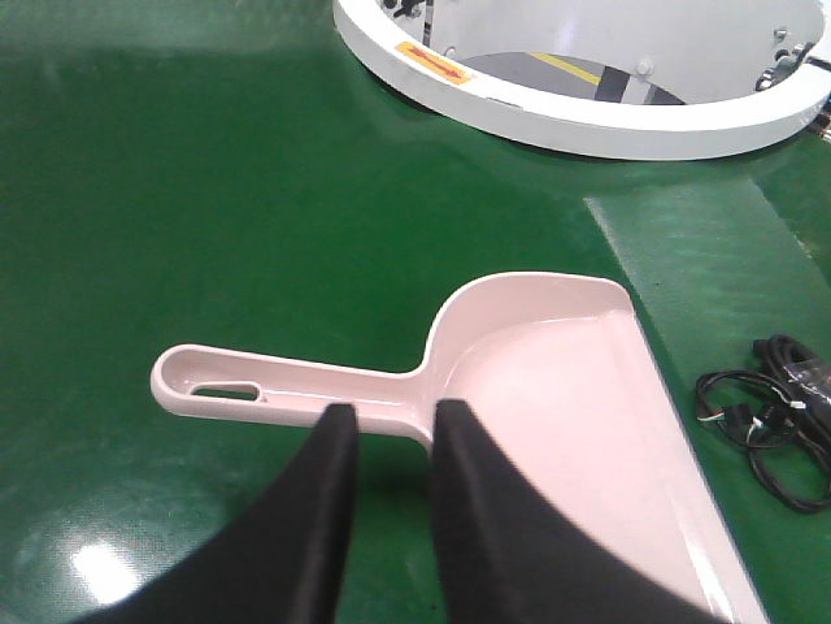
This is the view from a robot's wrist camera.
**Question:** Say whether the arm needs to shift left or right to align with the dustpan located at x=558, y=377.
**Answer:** right

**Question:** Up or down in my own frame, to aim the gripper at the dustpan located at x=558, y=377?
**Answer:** down

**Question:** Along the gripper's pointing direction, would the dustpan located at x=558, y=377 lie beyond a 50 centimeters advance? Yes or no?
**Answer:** no

